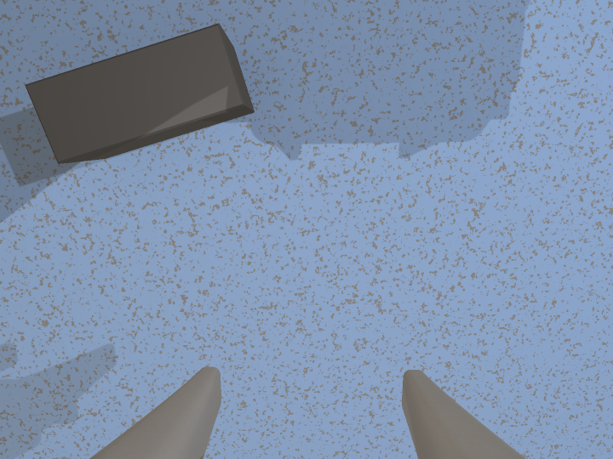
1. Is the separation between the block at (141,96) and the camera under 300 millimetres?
yes
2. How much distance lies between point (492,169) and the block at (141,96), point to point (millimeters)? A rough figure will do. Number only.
199
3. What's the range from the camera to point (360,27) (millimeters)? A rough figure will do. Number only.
245
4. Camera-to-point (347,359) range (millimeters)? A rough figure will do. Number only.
286
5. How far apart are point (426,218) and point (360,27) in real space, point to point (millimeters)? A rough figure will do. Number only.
118
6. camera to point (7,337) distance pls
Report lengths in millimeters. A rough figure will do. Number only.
275
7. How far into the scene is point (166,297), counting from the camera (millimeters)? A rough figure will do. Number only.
273
